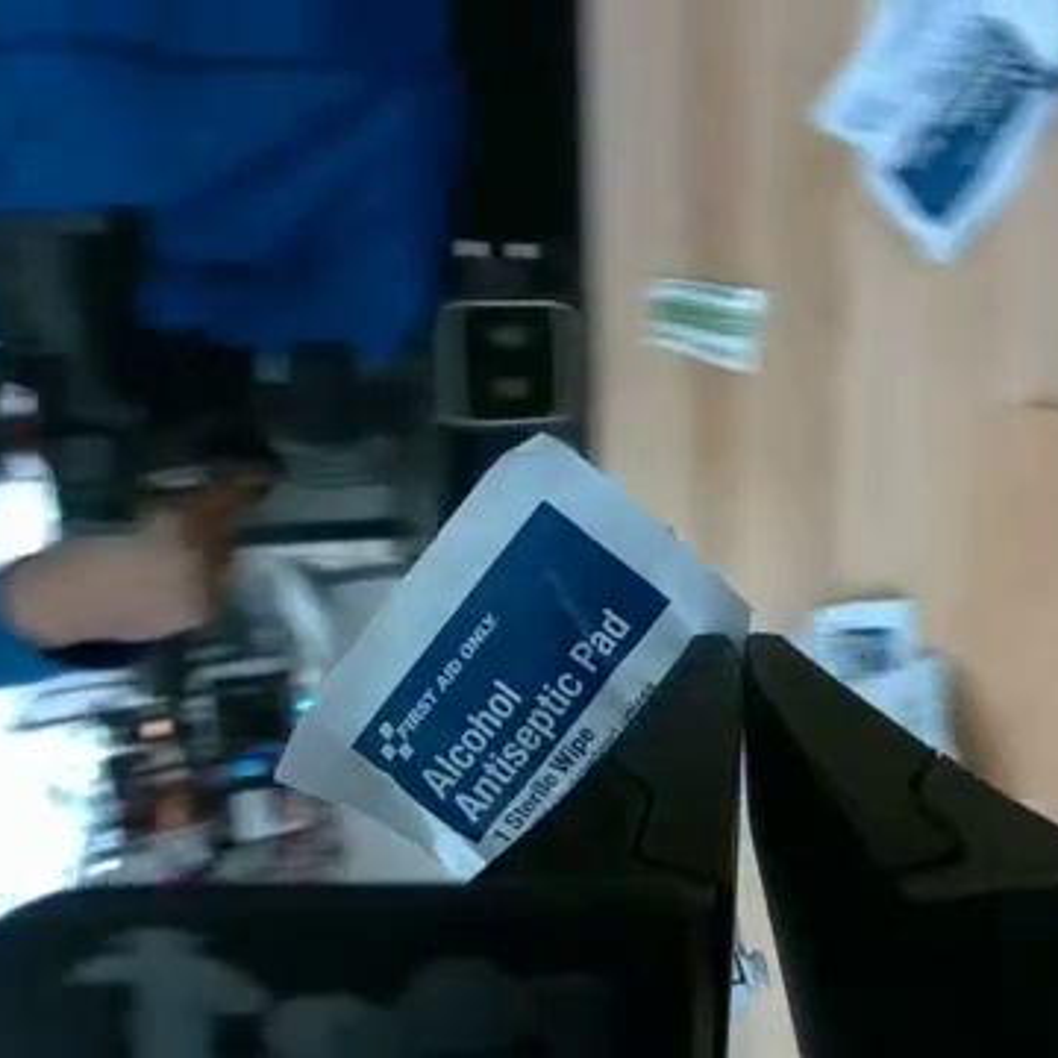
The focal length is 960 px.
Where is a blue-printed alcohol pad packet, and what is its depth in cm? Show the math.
Location: (512, 656)
Opposite edges: (386, 823), (649, 514)
Span in pixels = √((649 - 386)² + (823 - 514)²) = 406 px
True span ≈ 5.5 cm
Distance = focal length × true span / span in pixels = 960 × 5.5 / 406 = 13.0 cm
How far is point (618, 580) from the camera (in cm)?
12.0
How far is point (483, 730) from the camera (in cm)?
12.4
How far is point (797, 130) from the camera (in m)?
0.248
